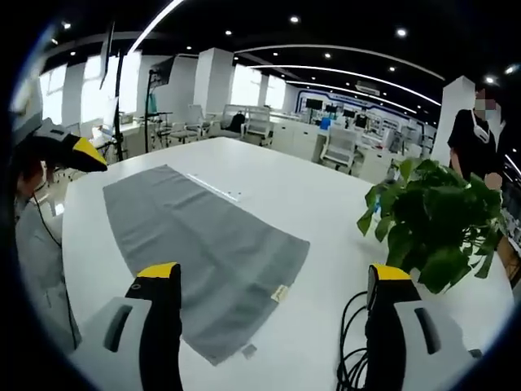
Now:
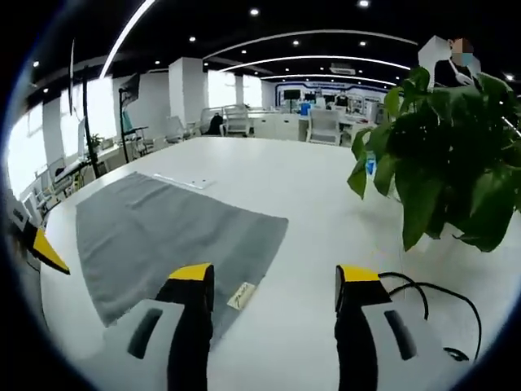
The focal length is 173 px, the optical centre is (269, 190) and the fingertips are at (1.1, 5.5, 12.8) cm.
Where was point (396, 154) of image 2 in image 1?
[395, 218]
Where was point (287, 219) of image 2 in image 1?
[309, 242]
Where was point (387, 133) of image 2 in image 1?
[395, 201]
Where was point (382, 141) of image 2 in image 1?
[389, 202]
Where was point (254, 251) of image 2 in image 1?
[286, 263]
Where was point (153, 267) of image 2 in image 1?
[209, 268]
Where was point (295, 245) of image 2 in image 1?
[314, 263]
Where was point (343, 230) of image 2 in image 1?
[348, 257]
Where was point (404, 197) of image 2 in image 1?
[391, 247]
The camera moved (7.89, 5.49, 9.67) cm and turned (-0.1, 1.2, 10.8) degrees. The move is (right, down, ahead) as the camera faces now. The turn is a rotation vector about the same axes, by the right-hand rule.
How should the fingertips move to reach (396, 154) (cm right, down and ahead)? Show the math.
Same point in image 1: (395, 218)
Lens distortion: too large to triangulate
Depth by eye ~ 18.8 cm
Right of the camera ~ 17.4 cm
Down from the camera ~ -4.9 cm
From the fingertips = (right, down, depth) - fingertips = (17.4, -4.9, 18.8) - (1.1, 5.5, 12.8) = (16.3, -10.4, 6.0) cm
Between the fingers? no
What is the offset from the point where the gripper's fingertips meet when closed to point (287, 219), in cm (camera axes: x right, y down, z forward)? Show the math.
Same point in image 1: (309, 242)
Lens distortion: too large to triangulate
Depth by eye ~ 30.7 cm
Right of the camera ~ 3.1 cm
Down from the camera ~ 5.4 cm
From the fingertips = (right, down, depth) - fingertips = (3.1, 5.4, 30.7) - (1.1, 5.5, 12.8) = (2.0, -0.1, 17.9) cm
Between the fingers? no
